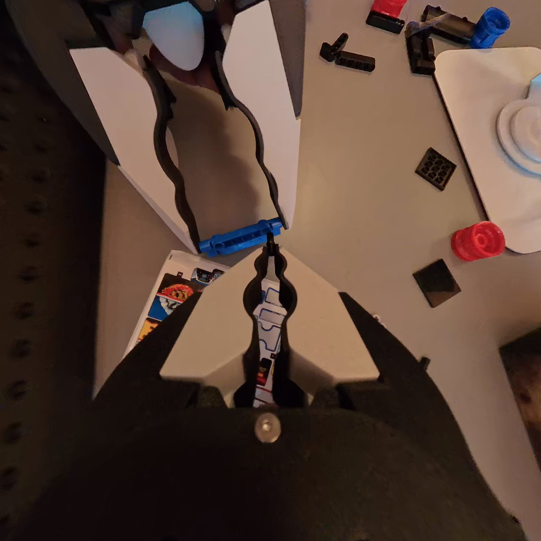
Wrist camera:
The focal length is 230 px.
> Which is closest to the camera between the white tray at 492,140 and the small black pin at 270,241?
small black pin
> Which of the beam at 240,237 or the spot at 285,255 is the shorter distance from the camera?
spot at 285,255
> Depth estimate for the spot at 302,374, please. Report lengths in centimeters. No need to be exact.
7
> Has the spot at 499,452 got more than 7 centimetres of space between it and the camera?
Yes.
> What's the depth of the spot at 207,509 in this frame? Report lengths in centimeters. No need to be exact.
4
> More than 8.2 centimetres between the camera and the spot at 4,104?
Yes.
